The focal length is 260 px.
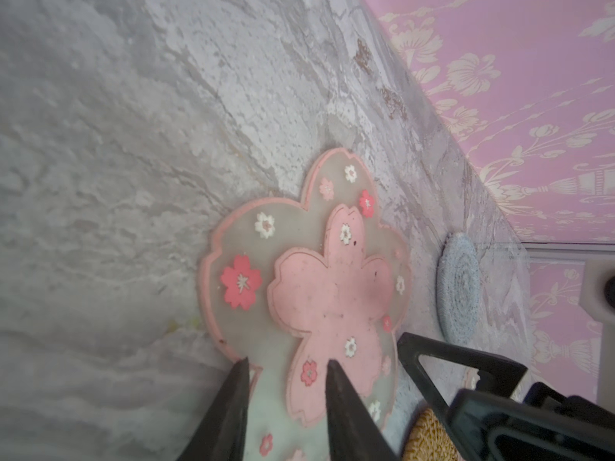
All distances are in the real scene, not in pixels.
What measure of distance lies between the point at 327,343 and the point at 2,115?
0.135 meters

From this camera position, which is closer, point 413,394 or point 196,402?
point 196,402

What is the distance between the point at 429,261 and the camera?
0.229 meters

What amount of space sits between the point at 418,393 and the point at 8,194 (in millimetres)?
248

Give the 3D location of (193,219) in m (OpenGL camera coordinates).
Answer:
(-0.039, 0.003, -0.086)

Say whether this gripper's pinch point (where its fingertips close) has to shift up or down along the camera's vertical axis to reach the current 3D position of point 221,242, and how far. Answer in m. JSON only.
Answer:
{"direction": "up", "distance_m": 0.045}

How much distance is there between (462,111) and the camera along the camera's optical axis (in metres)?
0.296

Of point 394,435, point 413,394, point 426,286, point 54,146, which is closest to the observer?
point 54,146

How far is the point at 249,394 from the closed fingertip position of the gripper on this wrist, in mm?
18

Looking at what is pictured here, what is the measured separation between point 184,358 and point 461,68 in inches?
11.86

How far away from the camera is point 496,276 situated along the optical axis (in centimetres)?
39.9

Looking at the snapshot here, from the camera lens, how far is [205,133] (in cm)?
9.0

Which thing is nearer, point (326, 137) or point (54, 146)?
point (54, 146)

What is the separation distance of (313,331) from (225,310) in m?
0.047

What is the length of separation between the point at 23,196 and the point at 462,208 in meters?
0.339

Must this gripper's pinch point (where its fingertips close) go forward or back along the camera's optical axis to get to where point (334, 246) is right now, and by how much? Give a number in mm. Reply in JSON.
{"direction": "forward", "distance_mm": 43}

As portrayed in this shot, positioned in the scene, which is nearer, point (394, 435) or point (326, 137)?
point (326, 137)

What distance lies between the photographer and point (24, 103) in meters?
0.057

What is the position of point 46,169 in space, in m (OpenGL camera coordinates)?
(-0.066, 0.014, -0.060)

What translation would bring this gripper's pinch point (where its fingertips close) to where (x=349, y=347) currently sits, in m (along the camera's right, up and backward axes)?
(0.030, -0.010, -0.048)

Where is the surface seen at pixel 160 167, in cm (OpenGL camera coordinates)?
(-4.7, 1.9, -7.9)

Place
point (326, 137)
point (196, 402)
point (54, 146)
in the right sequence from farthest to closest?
point (326, 137)
point (196, 402)
point (54, 146)

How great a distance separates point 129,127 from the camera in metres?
0.073

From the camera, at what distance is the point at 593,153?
32.8 cm

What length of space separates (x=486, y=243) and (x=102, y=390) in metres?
0.420

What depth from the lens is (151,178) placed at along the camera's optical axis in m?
0.077

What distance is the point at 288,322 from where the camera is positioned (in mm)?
113
